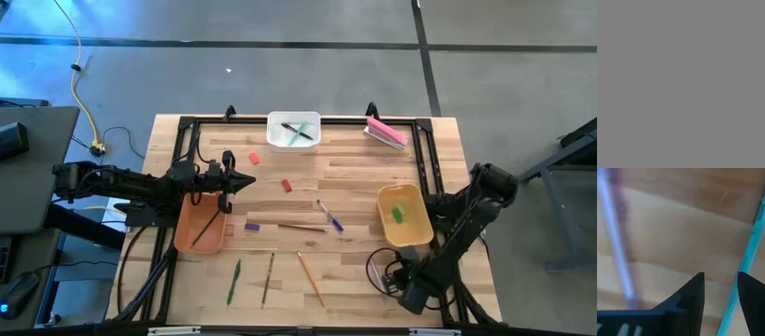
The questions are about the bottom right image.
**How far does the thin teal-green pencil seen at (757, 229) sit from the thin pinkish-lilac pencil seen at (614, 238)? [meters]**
Straight line: 0.108 m.

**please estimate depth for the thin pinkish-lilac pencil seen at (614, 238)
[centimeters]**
Depth: 12.6 cm.

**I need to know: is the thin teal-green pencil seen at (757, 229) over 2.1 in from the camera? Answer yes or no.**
yes

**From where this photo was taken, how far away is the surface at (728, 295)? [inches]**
Close to 5.0 in.

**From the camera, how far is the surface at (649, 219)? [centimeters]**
Estimated at 11.7 cm.

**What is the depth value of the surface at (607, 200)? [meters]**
0.117 m or so.

